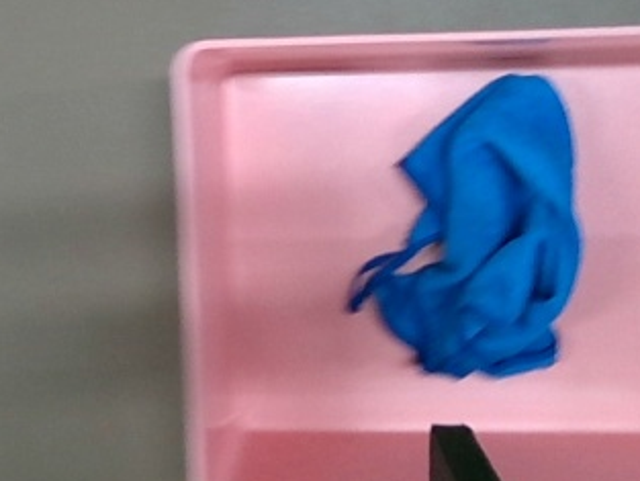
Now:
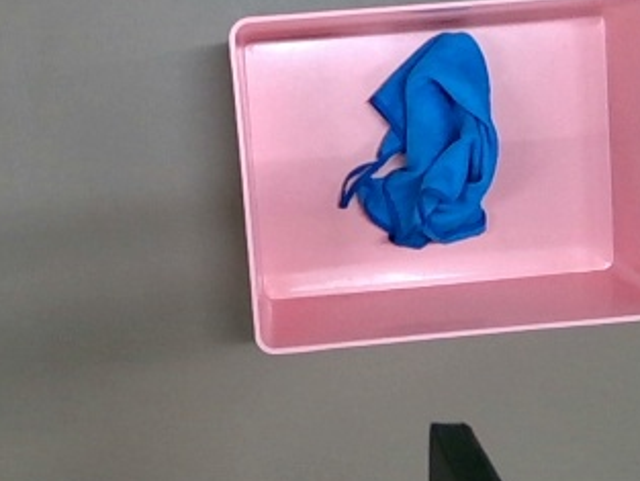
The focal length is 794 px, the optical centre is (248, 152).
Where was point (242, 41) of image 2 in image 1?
[214, 73]
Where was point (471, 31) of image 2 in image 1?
[551, 74]
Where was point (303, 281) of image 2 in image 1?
[287, 410]
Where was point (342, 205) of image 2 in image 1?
[351, 308]
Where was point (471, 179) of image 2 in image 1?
[537, 295]
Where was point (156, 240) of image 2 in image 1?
[94, 334]
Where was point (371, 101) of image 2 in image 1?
[400, 165]
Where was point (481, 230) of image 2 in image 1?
[550, 360]
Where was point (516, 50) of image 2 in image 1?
[618, 103]
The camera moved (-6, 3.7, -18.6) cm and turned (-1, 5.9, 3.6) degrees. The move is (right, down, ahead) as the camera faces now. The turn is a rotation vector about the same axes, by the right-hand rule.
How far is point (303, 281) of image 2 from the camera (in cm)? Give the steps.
In image 1: (287, 410)
Lens distortion: small
Without the rotation = (287, 410) rotated by (1, -5.9, -3.6) degrees = (221, 394)
Disparity in y = 394 - 281 = 113 px
Pixels from centre = 394 - 152 = 242 px
Depth = (focal length * move down - pixels from centre * move ahead) / disparity = (794 * 3.7 - 242 * (-18.6)) / 113 = (2937.8 - (-4501.2)) / 113 = 7439 / 113 = 65.8 cm
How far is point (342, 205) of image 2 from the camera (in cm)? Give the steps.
In image 1: (351, 308)
Lens distortion: small
Without the rotation = (351, 308) rotated by (1, -5.9, -3.6) degrees = (278, 288)
Disparity in y = 288 - 205 = 83 px
Pixels from centre = 288 - 152 = 136 px
Depth = (focal length * move down - pixels from centre * move ahead) / disparity = (794 * 3.7 - 136 * (-18.6)) / 83 = (2937.8 - (-2529.6)) / 83 = 5467.4 / 83 = 65.9 cm
